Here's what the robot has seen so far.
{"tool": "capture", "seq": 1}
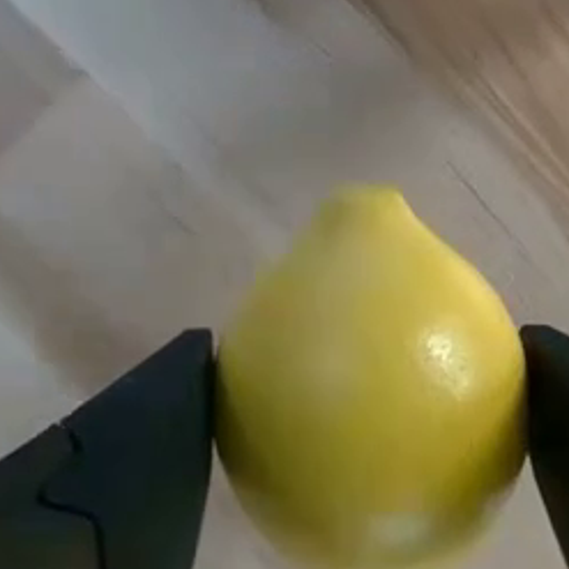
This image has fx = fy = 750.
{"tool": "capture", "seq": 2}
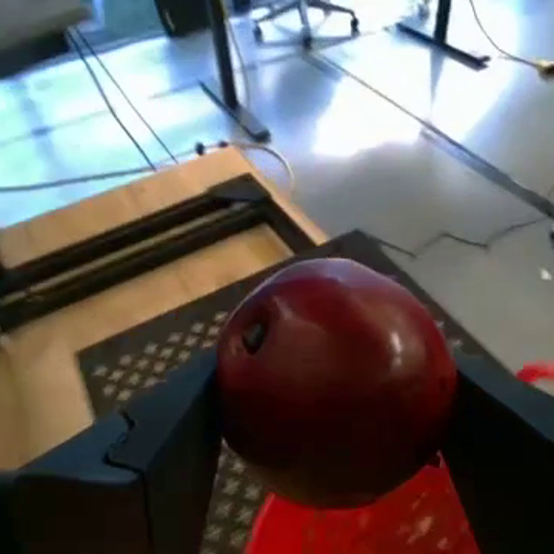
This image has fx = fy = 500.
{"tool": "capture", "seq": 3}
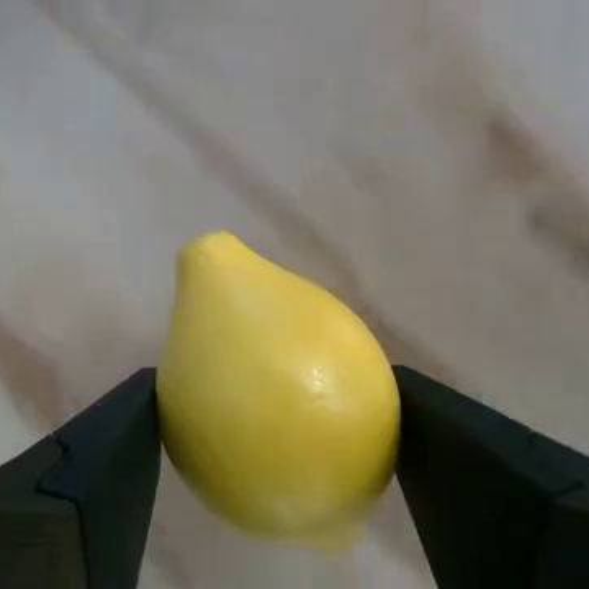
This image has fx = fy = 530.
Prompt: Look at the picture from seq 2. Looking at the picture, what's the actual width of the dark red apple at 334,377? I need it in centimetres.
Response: 4.4 cm

